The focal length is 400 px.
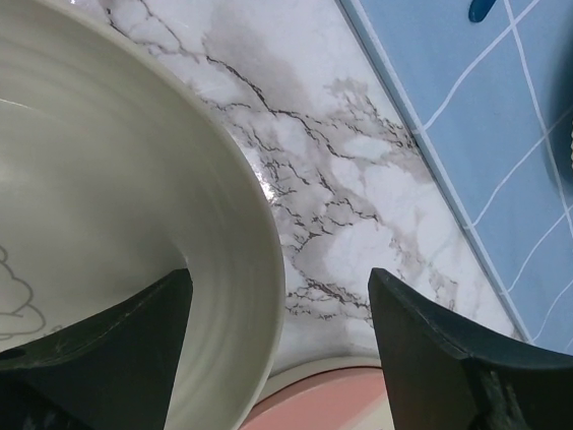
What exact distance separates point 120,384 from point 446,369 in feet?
0.230

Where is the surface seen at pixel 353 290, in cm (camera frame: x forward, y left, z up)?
(23.4, -3.9, -4.5)

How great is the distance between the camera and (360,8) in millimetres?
171

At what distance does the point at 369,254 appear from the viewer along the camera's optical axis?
0.755 ft

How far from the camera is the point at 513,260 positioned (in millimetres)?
289

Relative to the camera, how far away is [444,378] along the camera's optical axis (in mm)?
72

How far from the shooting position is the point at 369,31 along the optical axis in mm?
177

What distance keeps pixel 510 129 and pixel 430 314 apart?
0.642ft

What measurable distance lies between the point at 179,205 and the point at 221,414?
3.39 inches

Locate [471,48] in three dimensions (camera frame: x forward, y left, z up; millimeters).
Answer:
(208, -97, 87)

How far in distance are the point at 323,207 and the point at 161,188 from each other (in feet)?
0.285

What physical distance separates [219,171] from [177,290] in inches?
1.72

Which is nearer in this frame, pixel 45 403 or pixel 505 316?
pixel 45 403

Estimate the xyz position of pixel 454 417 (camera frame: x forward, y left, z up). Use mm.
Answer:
(68, -30, -36)

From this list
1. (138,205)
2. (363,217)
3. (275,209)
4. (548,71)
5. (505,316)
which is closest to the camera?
(138,205)

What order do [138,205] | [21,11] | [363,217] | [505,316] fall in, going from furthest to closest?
[505,316] → [363,217] → [138,205] → [21,11]

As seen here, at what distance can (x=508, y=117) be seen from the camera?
23.8cm

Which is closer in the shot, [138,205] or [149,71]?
[149,71]

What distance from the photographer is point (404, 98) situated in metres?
0.196

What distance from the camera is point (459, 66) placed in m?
0.208

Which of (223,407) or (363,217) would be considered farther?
(363,217)

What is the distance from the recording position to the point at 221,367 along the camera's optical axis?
0.166 m

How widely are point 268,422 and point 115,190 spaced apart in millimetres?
149
